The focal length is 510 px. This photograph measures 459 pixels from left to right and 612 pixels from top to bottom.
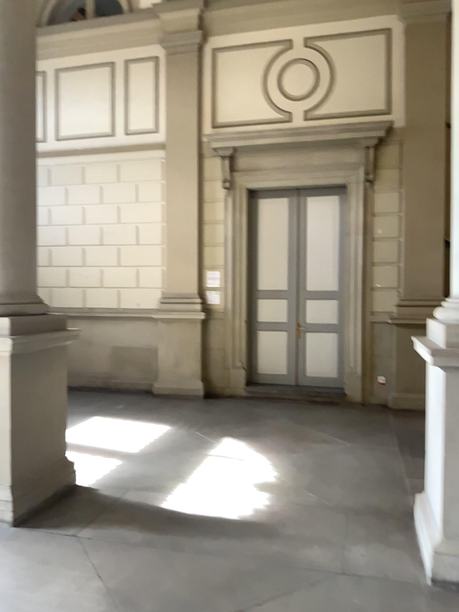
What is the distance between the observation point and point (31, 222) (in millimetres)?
3922

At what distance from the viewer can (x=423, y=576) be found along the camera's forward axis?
292 centimetres

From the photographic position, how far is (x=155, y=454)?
4977mm

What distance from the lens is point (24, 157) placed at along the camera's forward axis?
3875 mm

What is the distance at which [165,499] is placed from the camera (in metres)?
4.00

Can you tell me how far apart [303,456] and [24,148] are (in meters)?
3.67

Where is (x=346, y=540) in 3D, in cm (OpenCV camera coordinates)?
(78, 159, 336)

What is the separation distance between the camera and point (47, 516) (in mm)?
3688

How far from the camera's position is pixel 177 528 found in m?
3.51

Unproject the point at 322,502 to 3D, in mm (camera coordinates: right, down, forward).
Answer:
(731, 1573, 3957)

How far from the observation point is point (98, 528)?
11.5 feet

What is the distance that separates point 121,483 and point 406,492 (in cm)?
235

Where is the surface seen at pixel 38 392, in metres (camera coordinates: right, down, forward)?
(-1.45, 0.71, 3.89)

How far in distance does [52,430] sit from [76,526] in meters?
0.85

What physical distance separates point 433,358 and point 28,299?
115 inches

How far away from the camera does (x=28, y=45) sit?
3.91m

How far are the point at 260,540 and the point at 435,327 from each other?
5.87 ft
